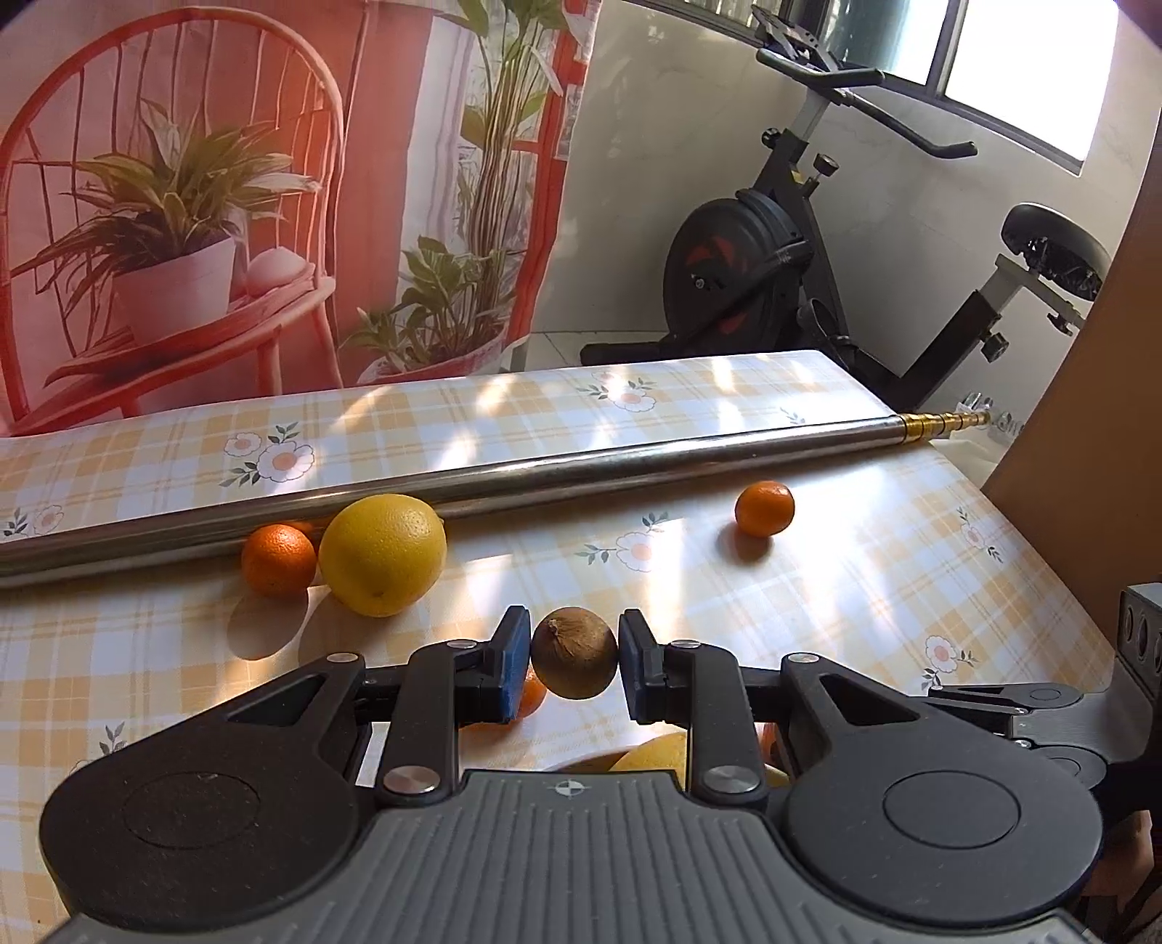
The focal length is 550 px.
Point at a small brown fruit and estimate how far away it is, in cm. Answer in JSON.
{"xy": [574, 652], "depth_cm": 13.4}
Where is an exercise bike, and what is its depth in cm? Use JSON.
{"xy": [738, 266], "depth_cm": 114.9}
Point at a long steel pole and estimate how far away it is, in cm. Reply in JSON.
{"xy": [509, 476], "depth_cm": 29.8}
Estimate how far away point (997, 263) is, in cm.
61.8
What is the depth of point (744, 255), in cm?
112.9
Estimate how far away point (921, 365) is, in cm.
80.3
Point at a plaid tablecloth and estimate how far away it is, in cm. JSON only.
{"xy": [836, 582], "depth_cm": 32.1}
